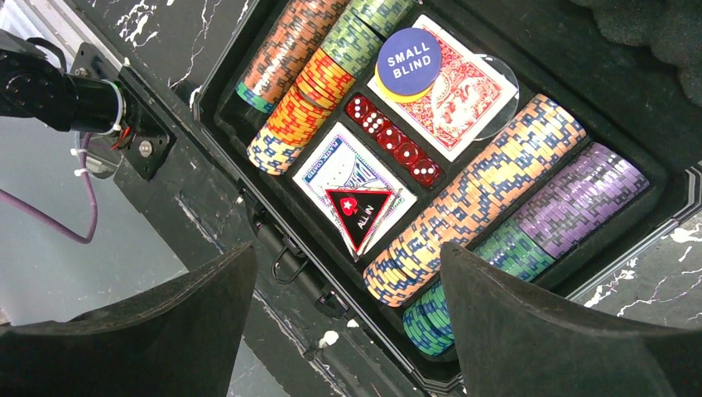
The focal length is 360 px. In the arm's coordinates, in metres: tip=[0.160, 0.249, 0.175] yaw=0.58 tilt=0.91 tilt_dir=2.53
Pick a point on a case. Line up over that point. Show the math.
Case: at (605, 78)
Going straight down, the gripper lands at: (418, 220)
Offset right in the picture ≈ 0.108 m
Offset up in the picture ≈ 0.082 m
Picture right, in the arm's axes = (cos(yaw), sin(yaw)) = (cos(0.58), sin(0.58)) = (0.836, 0.548)
Picture up, in the arm's axes = (-sin(yaw), cos(yaw)) = (-0.548, 0.836)
Move = offset right * picture right + offset up * picture up = 0.108 * (0.836, 0.548) + 0.082 * (-0.548, 0.836) = (0.045, 0.128) m
Goal = tip + move = (0.160, 0.249) + (0.045, 0.128) = (0.205, 0.377) m
Distance to move = sqrt(0.045^2 + 0.128^2) = 0.136 m
Already lined up (within 0.02 m)? 0.136 >= 0.02, so no
